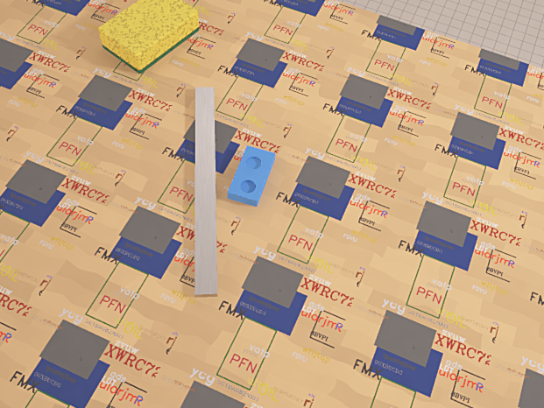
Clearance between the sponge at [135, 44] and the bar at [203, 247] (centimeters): 7.3
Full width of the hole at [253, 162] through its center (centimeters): 1.8
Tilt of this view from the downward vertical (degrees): 31
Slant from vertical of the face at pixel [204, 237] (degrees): 90
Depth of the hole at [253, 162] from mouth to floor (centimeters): 0.4
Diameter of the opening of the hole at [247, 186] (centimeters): 1.8
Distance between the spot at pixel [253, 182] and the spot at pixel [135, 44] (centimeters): 24.9
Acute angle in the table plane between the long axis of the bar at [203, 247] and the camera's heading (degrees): 8
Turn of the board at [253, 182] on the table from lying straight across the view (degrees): 73
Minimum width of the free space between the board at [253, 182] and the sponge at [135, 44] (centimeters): 18.6
